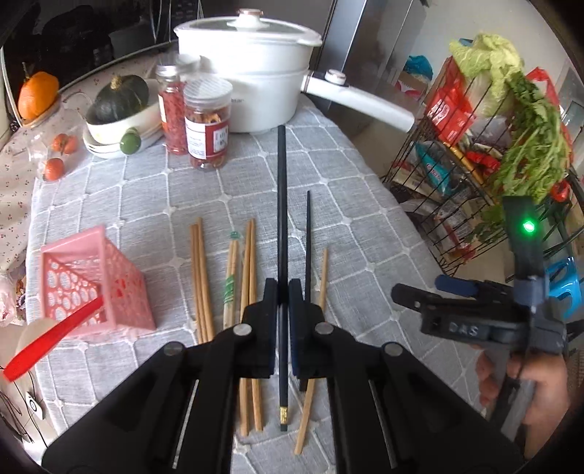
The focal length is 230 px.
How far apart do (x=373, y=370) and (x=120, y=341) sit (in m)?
0.230

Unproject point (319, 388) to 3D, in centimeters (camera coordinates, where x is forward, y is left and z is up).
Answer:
(17.8, -3.7, -15.7)

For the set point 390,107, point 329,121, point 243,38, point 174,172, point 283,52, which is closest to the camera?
point 243,38

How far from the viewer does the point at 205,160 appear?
0.274m

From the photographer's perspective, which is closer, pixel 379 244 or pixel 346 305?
pixel 346 305

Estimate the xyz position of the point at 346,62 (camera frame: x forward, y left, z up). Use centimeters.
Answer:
(38.9, -14.5, 37.6)

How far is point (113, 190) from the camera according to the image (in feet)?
0.806

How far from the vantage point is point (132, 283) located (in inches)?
6.47

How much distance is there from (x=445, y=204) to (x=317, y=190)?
0.281 metres

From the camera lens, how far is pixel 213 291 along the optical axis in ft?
0.702

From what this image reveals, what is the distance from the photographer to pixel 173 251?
226mm

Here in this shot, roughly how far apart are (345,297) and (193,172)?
0.826 ft

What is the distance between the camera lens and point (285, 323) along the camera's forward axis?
0.399 feet

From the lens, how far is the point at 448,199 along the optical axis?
0.350m

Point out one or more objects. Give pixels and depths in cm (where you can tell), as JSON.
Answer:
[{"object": "small green light", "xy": [528, 227]}, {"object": "pink basket", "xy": [93, 280], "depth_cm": 16.7}]

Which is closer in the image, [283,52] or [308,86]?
[283,52]

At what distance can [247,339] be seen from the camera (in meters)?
0.072

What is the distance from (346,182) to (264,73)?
7.79 inches
